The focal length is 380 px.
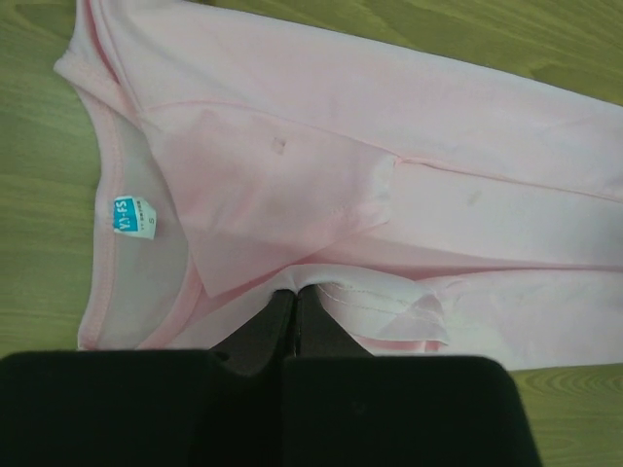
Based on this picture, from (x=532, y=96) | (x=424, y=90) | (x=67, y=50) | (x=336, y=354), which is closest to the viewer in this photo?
(x=336, y=354)

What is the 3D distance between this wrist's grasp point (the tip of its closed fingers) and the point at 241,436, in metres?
0.097

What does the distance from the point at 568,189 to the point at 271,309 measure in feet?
1.153

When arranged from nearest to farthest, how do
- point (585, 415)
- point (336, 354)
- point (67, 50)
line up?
point (336, 354), point (67, 50), point (585, 415)

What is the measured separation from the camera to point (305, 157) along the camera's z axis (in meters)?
0.258

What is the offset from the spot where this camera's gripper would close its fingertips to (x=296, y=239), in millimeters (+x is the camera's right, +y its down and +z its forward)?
(-6, -18, 119)

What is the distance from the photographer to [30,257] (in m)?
0.226

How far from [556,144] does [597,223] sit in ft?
0.326

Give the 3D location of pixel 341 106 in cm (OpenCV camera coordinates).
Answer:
(1.9, -9.1, 26.4)

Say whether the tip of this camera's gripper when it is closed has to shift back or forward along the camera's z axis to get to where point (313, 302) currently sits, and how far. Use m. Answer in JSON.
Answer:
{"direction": "back", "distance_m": 0.034}

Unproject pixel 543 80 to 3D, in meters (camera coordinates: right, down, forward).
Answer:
(0.197, -0.135, 0.323)

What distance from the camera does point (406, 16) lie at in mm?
274

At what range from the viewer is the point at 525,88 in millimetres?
318

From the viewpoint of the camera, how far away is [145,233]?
0.239 m

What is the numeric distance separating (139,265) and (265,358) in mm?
199

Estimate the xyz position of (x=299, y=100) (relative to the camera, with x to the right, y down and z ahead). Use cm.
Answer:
(-1.0, -9.1, 25.3)

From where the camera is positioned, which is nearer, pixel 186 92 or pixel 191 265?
pixel 186 92

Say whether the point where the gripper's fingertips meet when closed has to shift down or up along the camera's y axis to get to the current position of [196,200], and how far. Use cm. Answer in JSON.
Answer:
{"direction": "up", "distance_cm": 4.2}

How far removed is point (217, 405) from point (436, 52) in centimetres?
31.0

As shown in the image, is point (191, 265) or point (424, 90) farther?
point (424, 90)

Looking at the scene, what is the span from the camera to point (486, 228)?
0.327 meters

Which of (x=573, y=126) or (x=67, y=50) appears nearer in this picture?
(x=67, y=50)

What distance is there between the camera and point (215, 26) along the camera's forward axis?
231mm

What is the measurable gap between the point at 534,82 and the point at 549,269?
0.172 meters

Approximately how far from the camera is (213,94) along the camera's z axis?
0.764ft

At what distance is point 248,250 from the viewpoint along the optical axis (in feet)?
0.851

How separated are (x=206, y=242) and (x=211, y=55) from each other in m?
0.115
